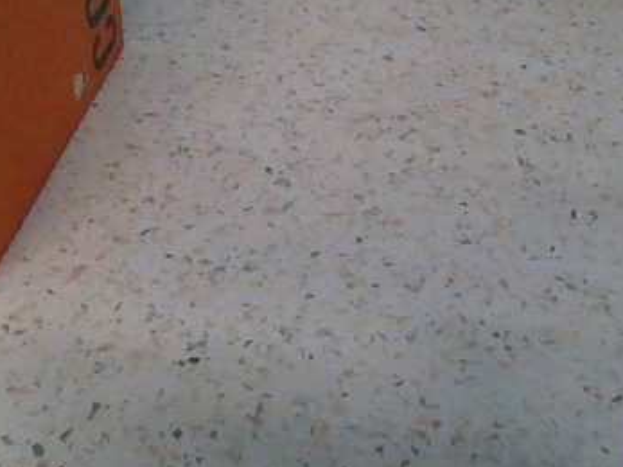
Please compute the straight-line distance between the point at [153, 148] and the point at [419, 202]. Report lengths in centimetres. 9.0 cm or so.
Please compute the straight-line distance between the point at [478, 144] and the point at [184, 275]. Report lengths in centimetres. 11.5 cm or so.
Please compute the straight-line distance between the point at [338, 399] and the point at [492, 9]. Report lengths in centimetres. 19.8 cm or so.
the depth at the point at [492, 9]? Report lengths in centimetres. Maybe 30.4 cm.
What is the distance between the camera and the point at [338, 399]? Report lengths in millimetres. It's roughly 183 mm from the lens.
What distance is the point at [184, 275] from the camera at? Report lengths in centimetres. The point at [184, 275] sits about 20.2 cm away.
